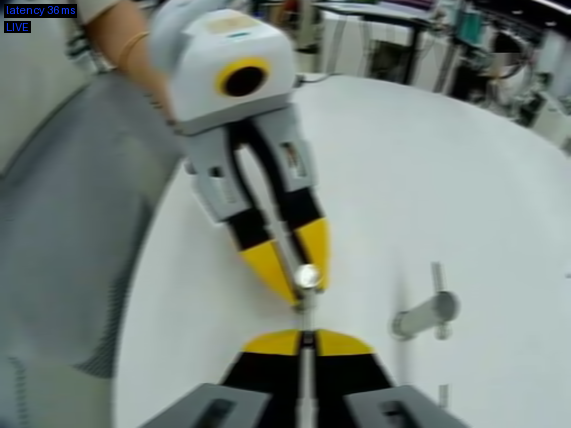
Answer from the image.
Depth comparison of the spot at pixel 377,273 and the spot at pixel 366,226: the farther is the spot at pixel 366,226.
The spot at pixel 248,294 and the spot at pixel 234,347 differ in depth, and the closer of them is the spot at pixel 234,347.
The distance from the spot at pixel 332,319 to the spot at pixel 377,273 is 57 mm.
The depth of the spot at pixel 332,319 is 168 mm.
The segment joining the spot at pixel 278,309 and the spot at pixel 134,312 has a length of 133 mm.
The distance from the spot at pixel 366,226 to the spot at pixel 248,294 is 125 mm.
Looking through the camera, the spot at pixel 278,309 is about 175 mm away.
